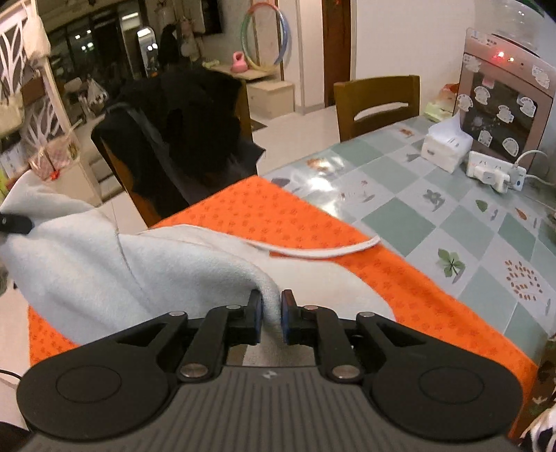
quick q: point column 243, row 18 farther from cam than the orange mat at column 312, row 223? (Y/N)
Y

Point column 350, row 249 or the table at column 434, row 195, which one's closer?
point column 350, row 249

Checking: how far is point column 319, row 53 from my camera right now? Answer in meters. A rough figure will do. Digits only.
2.2

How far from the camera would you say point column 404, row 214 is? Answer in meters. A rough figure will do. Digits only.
0.4

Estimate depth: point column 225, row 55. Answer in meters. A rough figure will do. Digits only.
3.1

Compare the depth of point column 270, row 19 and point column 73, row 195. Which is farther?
point column 270, row 19

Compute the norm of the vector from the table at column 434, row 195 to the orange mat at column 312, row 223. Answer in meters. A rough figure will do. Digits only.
0.3

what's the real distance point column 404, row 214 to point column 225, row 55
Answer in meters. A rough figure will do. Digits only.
3.9

